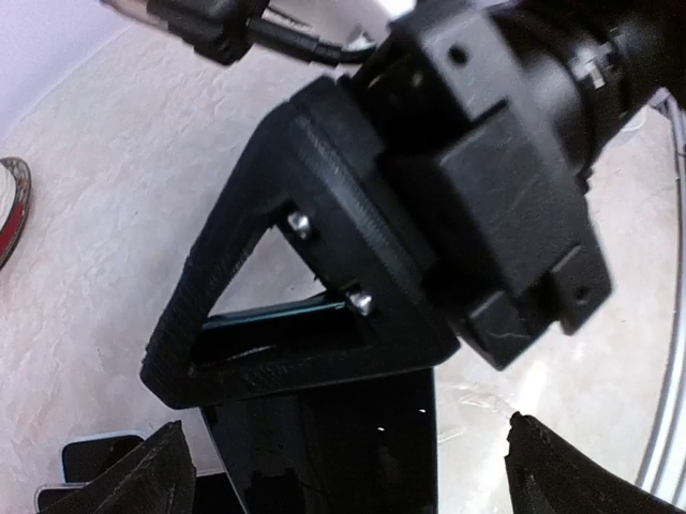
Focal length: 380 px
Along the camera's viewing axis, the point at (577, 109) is 7.1 cm out.
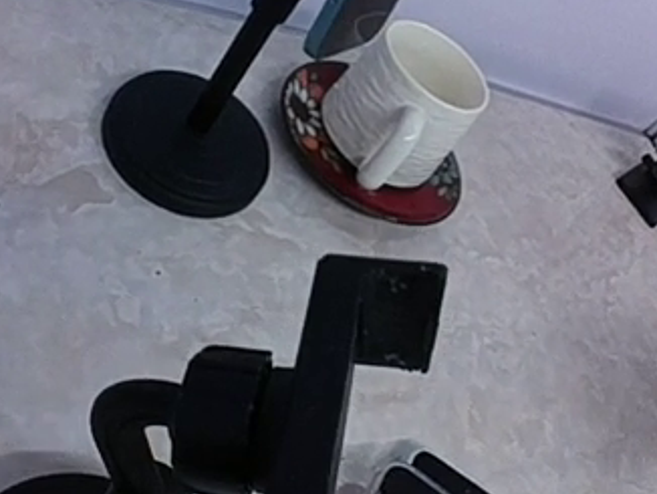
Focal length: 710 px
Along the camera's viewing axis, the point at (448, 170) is 56.5 cm out.
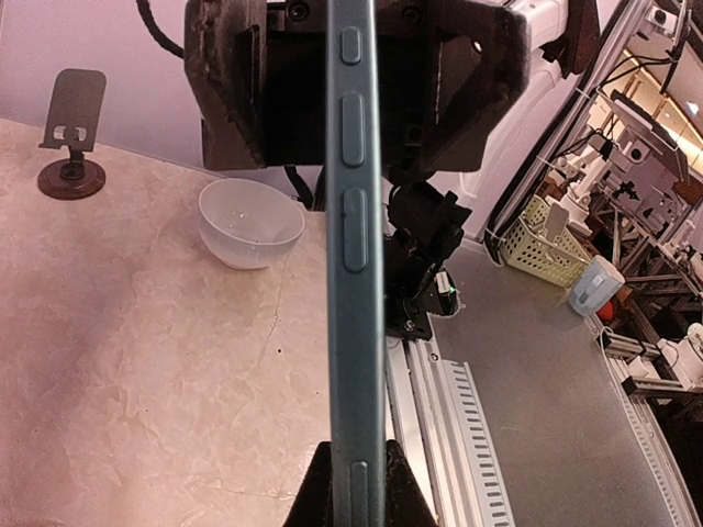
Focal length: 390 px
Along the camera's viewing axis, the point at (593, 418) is 45.8 cm out.
